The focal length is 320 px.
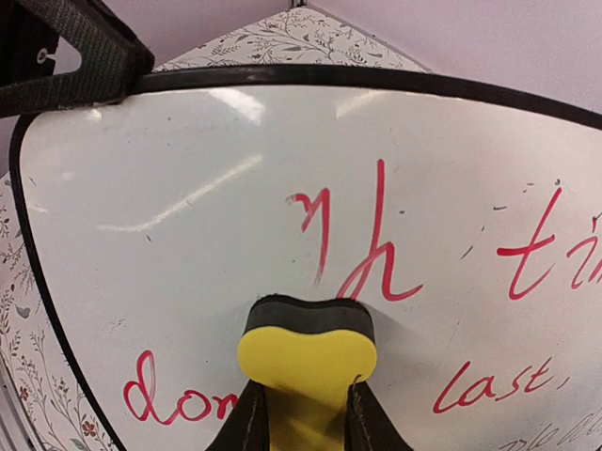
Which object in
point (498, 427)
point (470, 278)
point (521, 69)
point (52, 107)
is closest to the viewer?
point (52, 107)

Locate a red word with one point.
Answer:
(380, 216)

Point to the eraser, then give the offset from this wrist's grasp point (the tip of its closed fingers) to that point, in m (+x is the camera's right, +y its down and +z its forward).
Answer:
[306, 355], offset (0.000, -0.017, -0.013)

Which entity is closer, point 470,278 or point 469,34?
point 470,278

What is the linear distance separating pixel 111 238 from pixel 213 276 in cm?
3.5

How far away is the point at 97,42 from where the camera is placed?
0.062 meters

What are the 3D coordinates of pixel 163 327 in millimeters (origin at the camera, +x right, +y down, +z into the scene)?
(-48, 36, 100)

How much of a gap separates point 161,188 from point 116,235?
0.023 metres

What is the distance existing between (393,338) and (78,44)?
130 millimetres

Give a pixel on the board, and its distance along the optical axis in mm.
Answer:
(188, 188), 83 mm

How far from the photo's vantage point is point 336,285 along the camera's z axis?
0.093 metres

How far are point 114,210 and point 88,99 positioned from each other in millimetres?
34

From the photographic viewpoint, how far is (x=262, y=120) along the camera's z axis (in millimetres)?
78

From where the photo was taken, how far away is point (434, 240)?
8.8 cm

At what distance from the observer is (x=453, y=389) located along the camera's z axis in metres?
0.108

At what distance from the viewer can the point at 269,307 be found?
0.090 meters

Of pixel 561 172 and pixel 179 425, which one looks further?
pixel 179 425

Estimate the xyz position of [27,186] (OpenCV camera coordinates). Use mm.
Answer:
(-94, -13, 81)

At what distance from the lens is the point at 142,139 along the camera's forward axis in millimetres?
78

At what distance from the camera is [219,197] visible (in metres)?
0.084
